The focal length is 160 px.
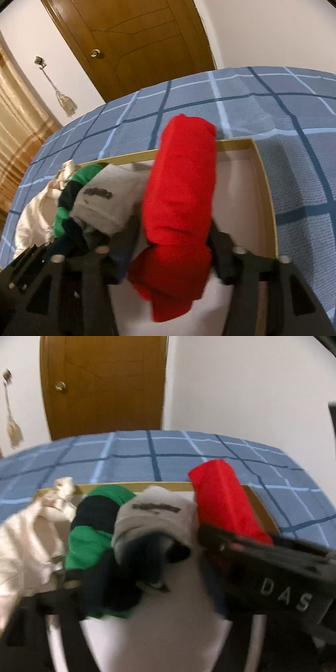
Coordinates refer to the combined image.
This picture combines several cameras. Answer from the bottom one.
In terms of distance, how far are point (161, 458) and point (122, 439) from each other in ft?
0.419

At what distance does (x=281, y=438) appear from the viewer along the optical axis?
44.1 cm

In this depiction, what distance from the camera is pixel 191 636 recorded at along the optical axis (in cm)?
9.1

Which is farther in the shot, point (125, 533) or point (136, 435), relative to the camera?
point (136, 435)

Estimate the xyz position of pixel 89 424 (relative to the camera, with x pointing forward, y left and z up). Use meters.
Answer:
(0.830, 0.488, 0.519)

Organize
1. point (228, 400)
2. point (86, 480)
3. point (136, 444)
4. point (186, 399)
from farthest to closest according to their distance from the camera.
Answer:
point (186, 399) → point (228, 400) → point (136, 444) → point (86, 480)

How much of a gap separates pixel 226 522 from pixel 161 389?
1.026m

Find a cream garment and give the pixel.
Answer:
(20, 556)

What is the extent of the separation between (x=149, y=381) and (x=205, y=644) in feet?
3.657

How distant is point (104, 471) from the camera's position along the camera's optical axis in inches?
9.32

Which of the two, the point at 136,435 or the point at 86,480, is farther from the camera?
the point at 136,435

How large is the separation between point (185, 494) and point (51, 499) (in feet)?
0.504

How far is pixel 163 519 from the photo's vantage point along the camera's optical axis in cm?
10.0

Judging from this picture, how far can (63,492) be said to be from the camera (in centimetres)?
14.1

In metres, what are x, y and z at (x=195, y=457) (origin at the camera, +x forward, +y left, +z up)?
(0.301, -0.054, 0.091)

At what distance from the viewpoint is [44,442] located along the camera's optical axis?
75.5cm

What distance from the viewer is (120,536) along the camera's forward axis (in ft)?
0.296

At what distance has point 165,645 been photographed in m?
0.084
